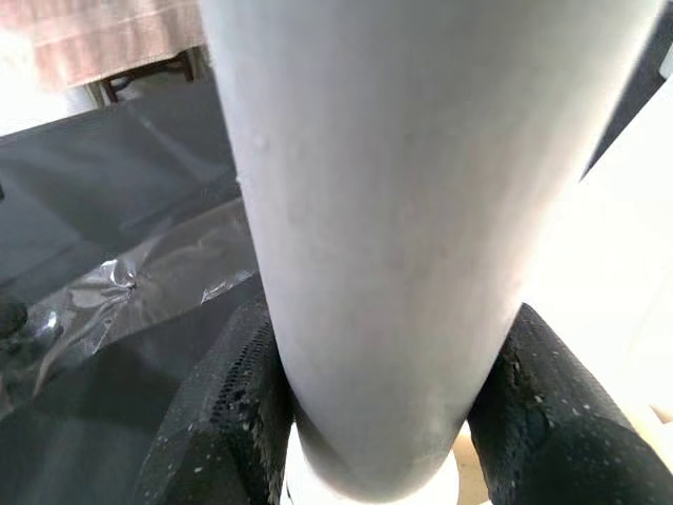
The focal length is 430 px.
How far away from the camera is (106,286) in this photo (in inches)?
10.05

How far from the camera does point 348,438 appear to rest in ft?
0.21

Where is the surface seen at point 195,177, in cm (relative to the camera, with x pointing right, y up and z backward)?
(-10.8, 5.3, -32.4)

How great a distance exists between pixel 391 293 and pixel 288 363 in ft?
0.07

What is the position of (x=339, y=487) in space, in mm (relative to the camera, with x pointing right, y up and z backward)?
(1, -45, -78)

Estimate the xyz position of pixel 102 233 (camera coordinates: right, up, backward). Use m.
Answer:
(-0.158, 0.009, -0.285)

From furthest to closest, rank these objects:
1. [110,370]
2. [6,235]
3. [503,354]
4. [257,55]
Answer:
1. [6,235]
2. [110,370]
3. [503,354]
4. [257,55]

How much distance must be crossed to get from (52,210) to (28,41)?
0.58 meters

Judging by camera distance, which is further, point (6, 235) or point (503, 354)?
point (6, 235)

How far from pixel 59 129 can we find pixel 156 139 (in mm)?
87

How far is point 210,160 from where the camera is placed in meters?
0.34

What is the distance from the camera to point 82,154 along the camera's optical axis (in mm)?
342

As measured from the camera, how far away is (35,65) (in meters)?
0.71

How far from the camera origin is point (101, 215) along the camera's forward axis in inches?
11.65

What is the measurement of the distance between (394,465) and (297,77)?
0.06 meters

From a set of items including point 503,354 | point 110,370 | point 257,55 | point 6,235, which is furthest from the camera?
point 6,235

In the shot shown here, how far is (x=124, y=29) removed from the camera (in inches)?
31.13

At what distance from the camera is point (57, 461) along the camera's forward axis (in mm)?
185

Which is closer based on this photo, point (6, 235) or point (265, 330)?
point (265, 330)

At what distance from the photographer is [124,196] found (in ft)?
1.02

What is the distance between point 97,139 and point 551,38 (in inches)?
15.50

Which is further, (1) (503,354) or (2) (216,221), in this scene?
(2) (216,221)

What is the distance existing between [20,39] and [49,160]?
52.0 cm
